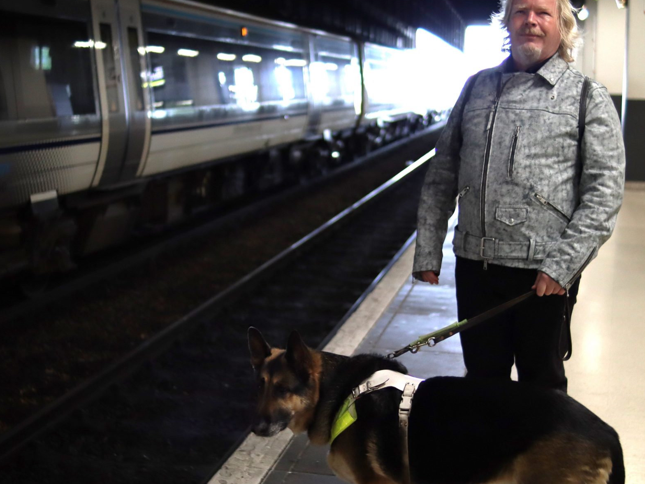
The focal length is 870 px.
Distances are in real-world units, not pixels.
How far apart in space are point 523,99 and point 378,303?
430 cm

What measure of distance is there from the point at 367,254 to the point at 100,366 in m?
5.00

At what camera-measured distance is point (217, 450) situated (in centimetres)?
512

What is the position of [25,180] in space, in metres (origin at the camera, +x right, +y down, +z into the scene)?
(-2.52, -0.52, 7.40)

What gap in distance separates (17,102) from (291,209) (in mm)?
7092

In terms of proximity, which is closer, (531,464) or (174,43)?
(531,464)

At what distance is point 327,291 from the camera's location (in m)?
8.85

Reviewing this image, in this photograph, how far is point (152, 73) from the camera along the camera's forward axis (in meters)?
9.83

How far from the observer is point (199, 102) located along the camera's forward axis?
11.3 metres

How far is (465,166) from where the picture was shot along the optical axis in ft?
10.5

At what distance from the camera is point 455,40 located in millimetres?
68390

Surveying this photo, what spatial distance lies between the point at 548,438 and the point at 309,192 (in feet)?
45.3

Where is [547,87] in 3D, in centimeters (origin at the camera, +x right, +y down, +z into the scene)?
(79, -54, 303)

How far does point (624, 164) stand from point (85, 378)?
429cm

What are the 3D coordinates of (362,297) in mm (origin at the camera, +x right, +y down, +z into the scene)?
(347, 481, 7501)

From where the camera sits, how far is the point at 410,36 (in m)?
39.6

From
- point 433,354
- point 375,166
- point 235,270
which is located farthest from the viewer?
point 375,166

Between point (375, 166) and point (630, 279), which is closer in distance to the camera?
point (630, 279)

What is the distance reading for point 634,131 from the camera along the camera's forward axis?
13478 millimetres

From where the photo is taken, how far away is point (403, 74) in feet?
101

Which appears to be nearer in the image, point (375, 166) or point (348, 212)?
point (348, 212)

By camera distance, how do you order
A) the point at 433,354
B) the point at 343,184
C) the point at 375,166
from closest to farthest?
1. the point at 433,354
2. the point at 343,184
3. the point at 375,166

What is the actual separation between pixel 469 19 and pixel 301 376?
71900 millimetres
